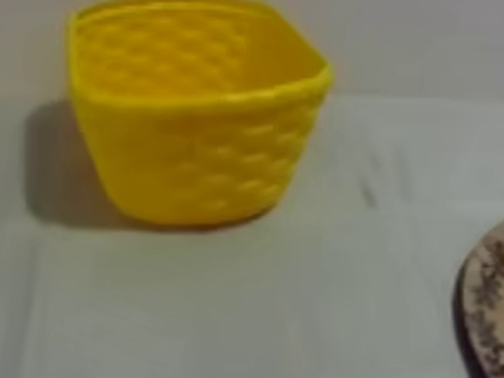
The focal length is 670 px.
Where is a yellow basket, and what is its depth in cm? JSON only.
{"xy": [201, 78], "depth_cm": 63.5}
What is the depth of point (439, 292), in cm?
45.5
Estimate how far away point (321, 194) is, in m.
0.545
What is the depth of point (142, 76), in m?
0.624
